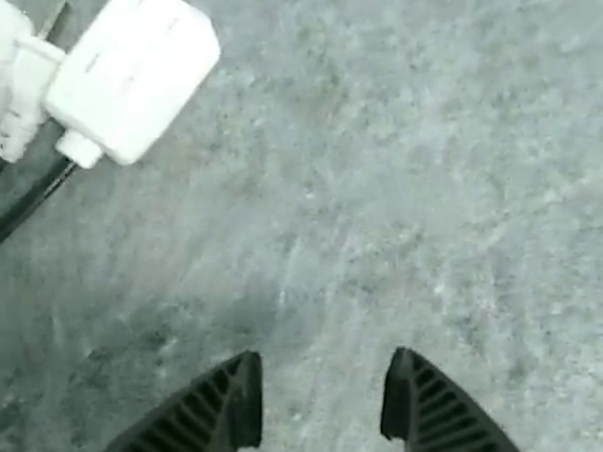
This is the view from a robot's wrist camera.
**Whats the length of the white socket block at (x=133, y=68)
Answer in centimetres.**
4.8

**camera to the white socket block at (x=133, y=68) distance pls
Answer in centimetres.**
16.5

